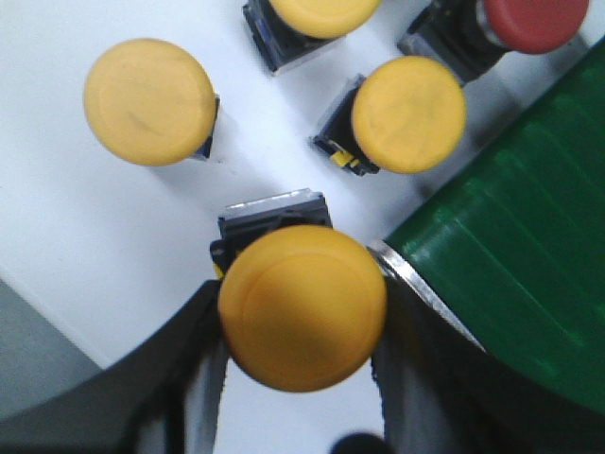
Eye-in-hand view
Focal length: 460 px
Query: Determine the physical width of the yellow button at (303, 295).
Result: approximately 0.040 metres
Query: Estimate the real-world distance between the green conveyor belt at (507, 243) and the yellow button at (303, 295).
Result: approximately 0.094 metres
Query: Out of the green conveyor belt at (507, 243) and the yellow button at (303, 295), which is closer in?
Result: the yellow button
